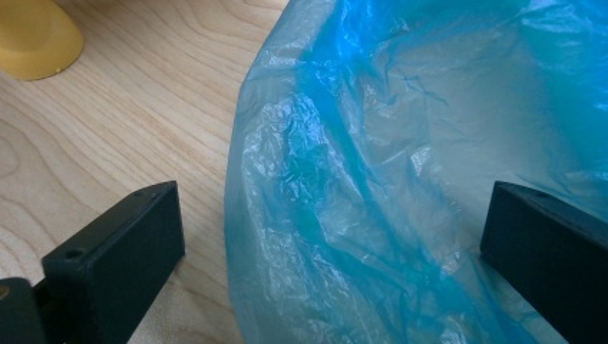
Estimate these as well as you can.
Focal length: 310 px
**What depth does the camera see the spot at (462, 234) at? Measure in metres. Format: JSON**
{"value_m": 0.099}

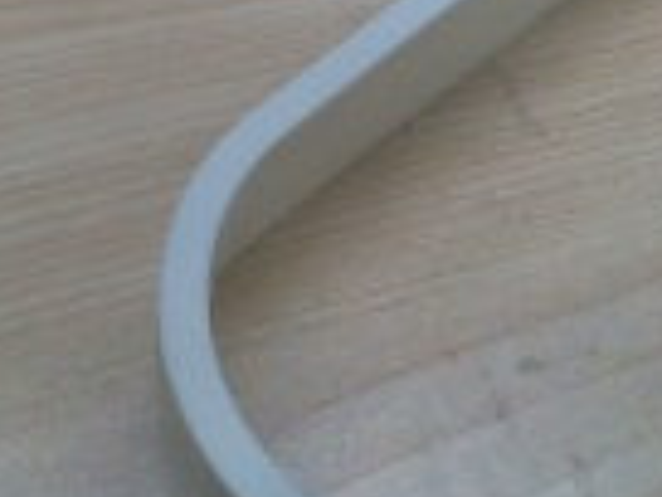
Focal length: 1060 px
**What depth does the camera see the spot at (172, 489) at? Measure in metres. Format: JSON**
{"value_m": 0.144}

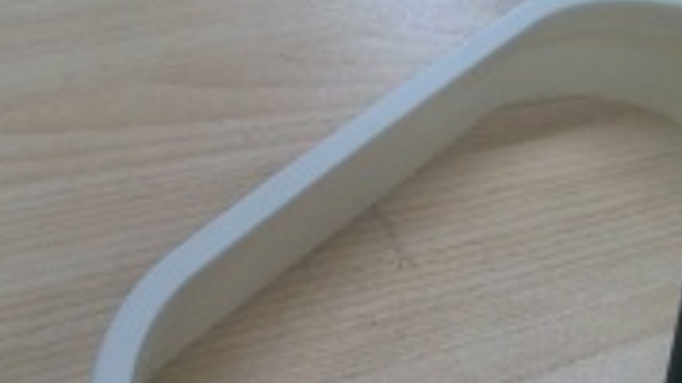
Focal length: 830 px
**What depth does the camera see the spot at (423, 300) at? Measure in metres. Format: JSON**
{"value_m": 0.178}

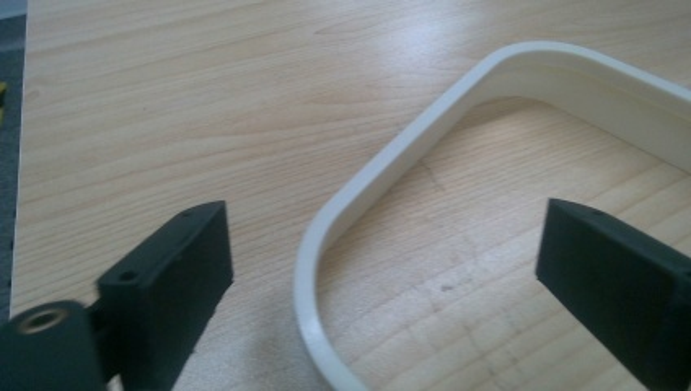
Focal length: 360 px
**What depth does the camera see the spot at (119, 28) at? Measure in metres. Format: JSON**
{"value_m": 0.215}

